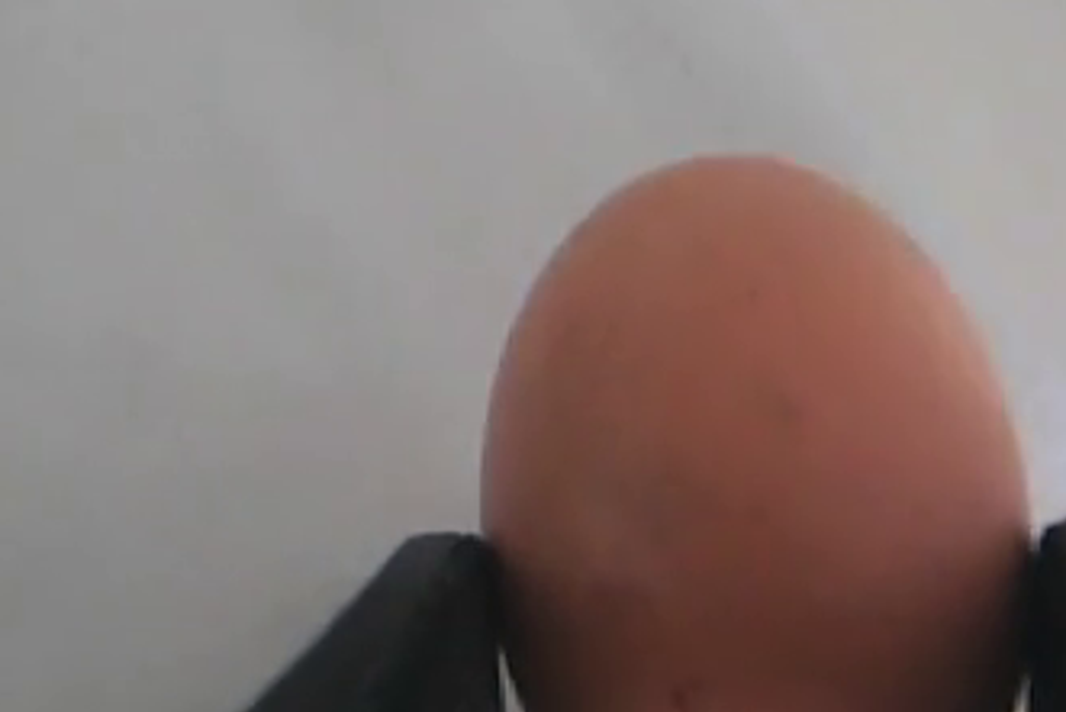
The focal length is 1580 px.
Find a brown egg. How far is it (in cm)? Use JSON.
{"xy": [755, 478], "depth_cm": 10.3}
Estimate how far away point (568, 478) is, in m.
0.109
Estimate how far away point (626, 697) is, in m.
0.091
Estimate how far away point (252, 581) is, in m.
0.345
